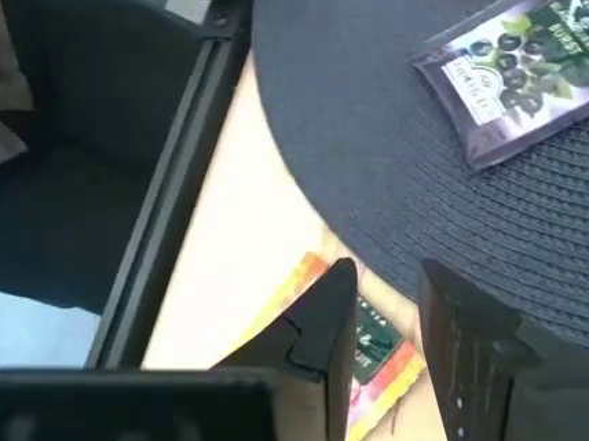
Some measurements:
Before approaching the orange sachet at x=377, y=364, how far must I move horizontally and vertically to be lined up?
A) left 0.000 m, down 0.061 m
B) left 0.000 m, up 0.061 m
-> A) left 0.000 m, down 0.061 m
The orange sachet at x=377, y=364: still ahead of the fingertips after they advance 0.09 m in the direction they face?
A) Yes
B) No
-> B) No
